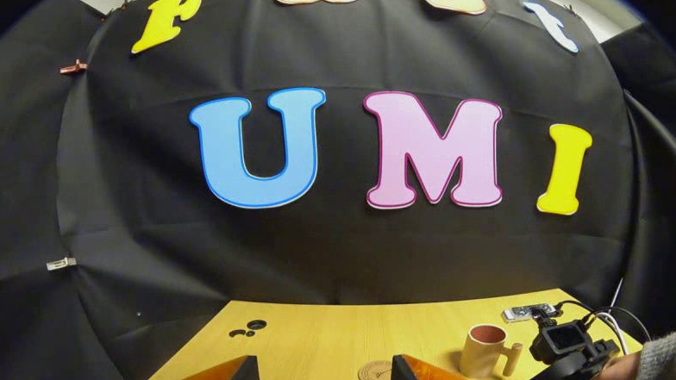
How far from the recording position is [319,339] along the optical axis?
552mm

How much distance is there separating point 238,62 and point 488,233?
81.4cm

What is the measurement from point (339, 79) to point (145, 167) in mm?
560

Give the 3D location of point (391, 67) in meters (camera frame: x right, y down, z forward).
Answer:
(0.130, -0.344, 0.605)

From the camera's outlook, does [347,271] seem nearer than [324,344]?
No

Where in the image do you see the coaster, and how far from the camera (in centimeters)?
[376,373], 41.6 centimeters

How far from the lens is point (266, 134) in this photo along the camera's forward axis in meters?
0.617

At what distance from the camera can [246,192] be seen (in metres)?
0.629

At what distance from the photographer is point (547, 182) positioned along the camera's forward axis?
2.041 feet

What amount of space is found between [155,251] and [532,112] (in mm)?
1128

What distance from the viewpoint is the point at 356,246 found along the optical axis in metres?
0.672

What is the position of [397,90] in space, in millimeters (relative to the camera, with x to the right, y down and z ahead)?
(141, -275, 609)

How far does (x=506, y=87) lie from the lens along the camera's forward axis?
599 mm

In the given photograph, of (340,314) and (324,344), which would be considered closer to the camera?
(324,344)

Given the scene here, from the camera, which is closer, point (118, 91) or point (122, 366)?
point (122, 366)

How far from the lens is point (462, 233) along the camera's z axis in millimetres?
653

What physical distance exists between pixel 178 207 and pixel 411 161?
1.954 feet

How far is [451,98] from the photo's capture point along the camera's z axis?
610mm
